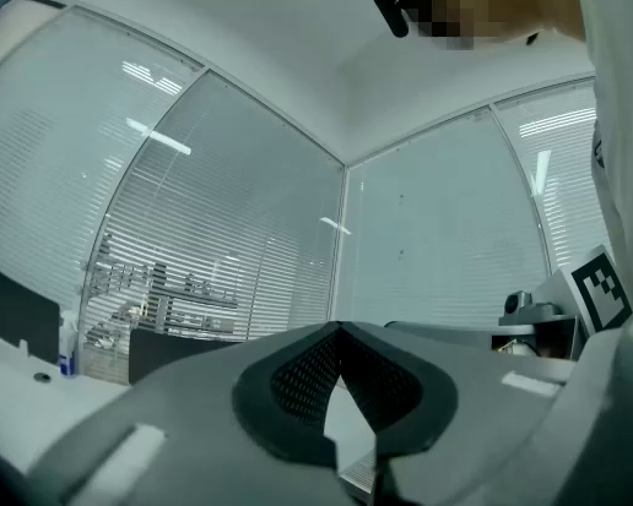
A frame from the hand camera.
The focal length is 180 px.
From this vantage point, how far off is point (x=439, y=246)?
About 822 mm.

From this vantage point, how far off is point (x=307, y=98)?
About 1293 mm.

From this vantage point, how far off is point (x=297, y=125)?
About 1188 mm.

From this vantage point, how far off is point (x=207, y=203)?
About 828 mm.

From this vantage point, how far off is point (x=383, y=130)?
About 1297 mm.

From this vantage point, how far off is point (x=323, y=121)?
About 1391 mm.

